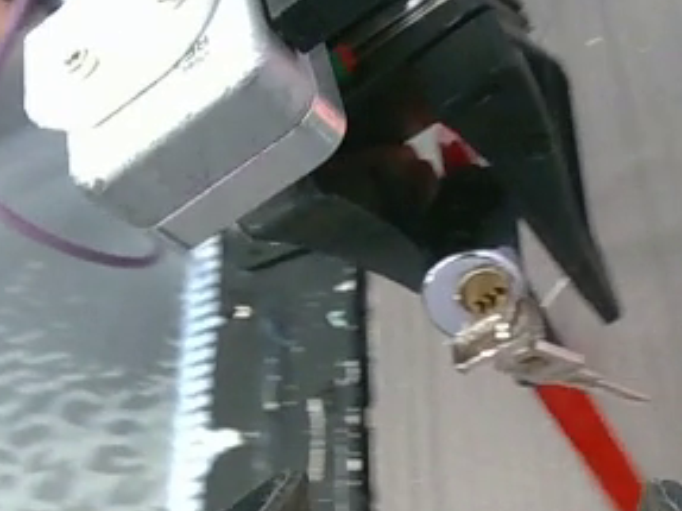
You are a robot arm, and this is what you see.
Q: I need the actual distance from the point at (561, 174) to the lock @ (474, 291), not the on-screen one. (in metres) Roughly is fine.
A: 0.05 m
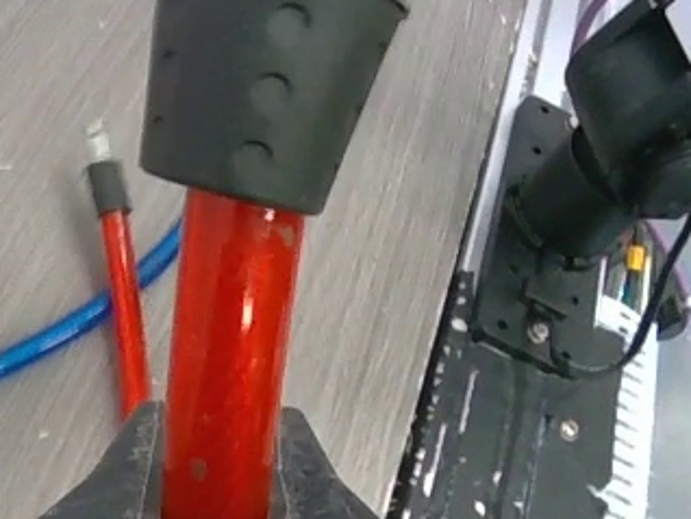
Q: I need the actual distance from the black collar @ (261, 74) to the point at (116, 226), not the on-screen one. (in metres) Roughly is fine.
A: 0.34 m
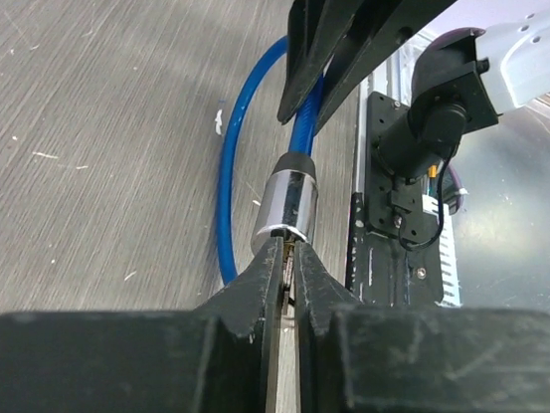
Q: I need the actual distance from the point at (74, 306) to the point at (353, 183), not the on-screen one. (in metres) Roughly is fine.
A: 0.28 m
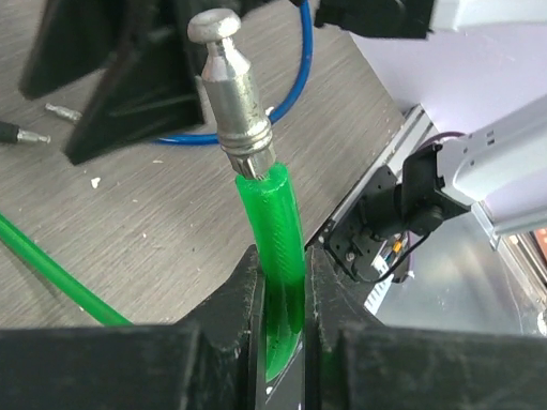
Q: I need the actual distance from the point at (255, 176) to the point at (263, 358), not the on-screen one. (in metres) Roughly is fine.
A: 0.05 m
